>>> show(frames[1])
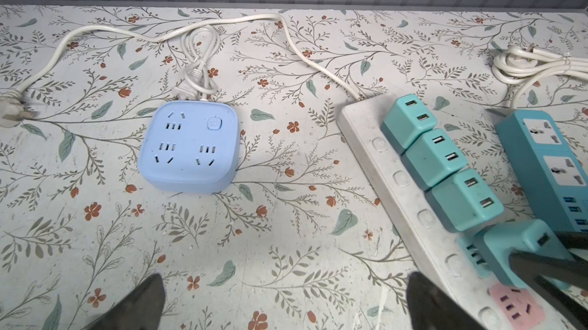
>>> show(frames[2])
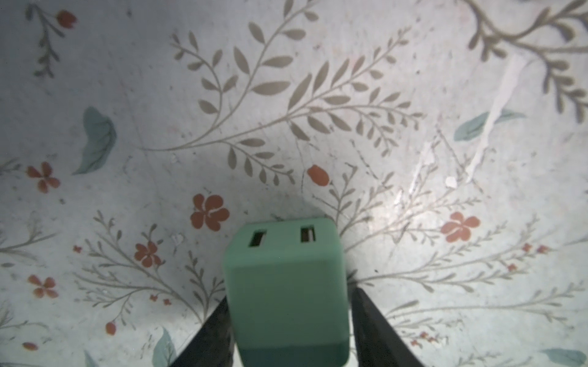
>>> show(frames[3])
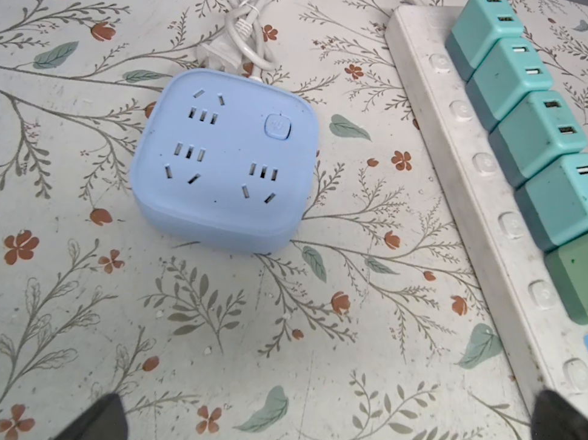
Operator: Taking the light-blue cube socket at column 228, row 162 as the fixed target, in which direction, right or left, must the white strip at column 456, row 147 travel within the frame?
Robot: left
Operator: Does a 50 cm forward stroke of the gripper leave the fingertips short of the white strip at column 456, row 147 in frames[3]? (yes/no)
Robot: no
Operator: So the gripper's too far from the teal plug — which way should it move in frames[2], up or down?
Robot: up
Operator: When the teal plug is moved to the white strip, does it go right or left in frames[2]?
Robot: right
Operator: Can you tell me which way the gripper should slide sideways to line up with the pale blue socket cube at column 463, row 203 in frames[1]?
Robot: right
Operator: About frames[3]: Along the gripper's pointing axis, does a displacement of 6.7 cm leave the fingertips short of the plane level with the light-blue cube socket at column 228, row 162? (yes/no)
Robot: yes
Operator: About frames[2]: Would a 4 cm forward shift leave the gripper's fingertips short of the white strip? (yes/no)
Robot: no
